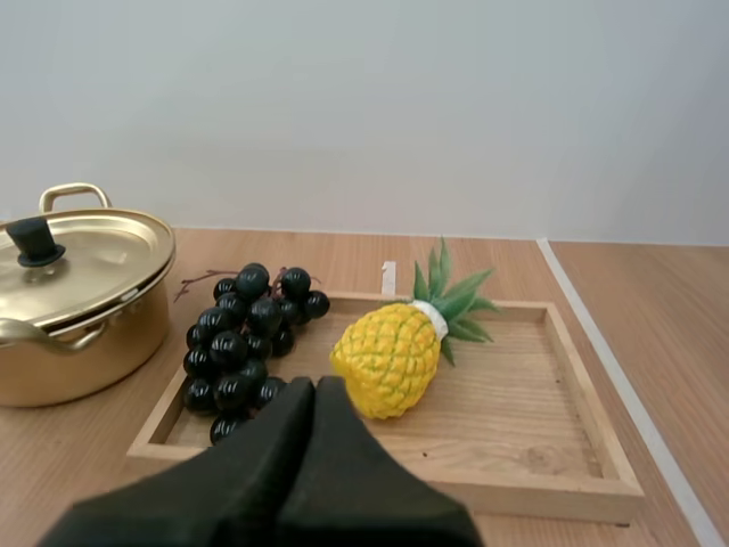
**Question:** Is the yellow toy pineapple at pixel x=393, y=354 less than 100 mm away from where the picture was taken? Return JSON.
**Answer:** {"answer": false}

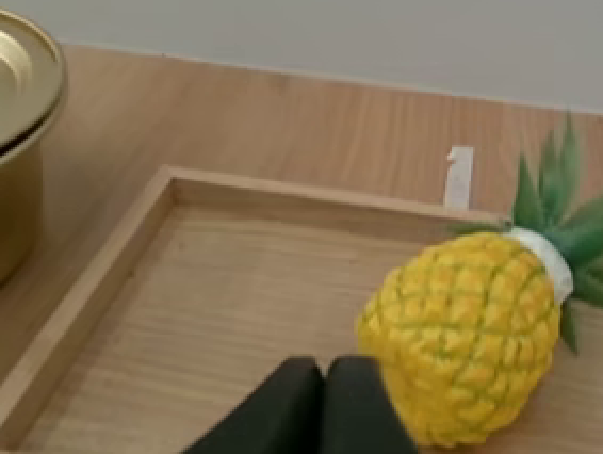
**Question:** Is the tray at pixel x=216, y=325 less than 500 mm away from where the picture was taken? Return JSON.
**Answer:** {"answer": true}

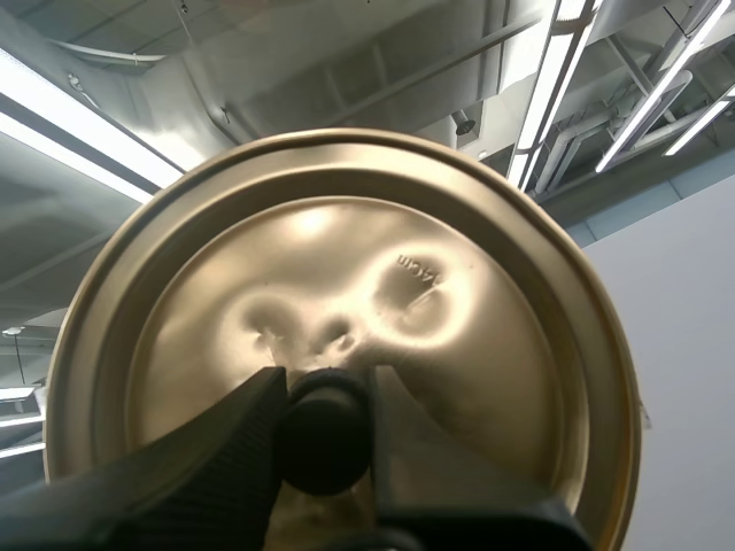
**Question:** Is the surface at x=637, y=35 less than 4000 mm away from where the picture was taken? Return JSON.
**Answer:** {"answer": true}

